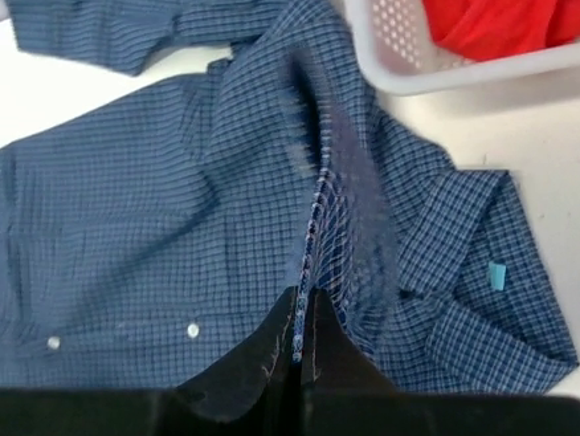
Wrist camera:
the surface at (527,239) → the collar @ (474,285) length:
5.5 cm.
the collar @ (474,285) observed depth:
41.1 cm.
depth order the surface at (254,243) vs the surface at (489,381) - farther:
The surface at (254,243).
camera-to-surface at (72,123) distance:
59.7 cm.
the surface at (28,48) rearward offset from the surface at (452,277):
22.3 cm.
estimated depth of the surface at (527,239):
39.5 cm.
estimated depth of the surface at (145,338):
53.1 cm.
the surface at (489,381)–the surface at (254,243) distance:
23.8 cm.
